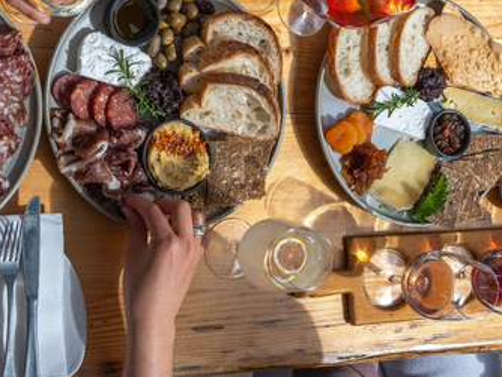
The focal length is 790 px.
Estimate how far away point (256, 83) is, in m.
0.95
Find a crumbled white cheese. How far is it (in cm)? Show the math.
Location: (105, 59)
Opposite edges: (78, 53), (151, 68)
Apparent span = √((151 - 78)² + (68 - 53)²) = 75 px
True span ≈ 8.4 cm
Distance = focal length · true span / apparent span = 790 · 8.4 / 75 = 88.5 cm
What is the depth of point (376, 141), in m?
1.03
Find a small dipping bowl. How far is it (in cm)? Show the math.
Location: (148, 153)
Opposite edges: (169, 193), (178, 117)
Apparent span = √((178 - 169)² + (193 - 117)²) = 77 px
True span ≈ 8.7 cm
Distance = focal length · true span / apparent span = 790 · 8.7 / 77 = 89.3 cm
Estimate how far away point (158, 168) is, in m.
0.92
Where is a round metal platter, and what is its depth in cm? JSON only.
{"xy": [98, 26], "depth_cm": 91.8}
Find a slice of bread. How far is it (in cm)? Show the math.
Location: (233, 107)
Opposite edges: (188, 96), (280, 117)
Apparent span = √((280 - 188)² + (117 - 96)²) = 94 px
True span ≈ 11.4 cm
Distance = focal length · true span / apparent span = 790 · 11.4 / 94 = 95.8 cm
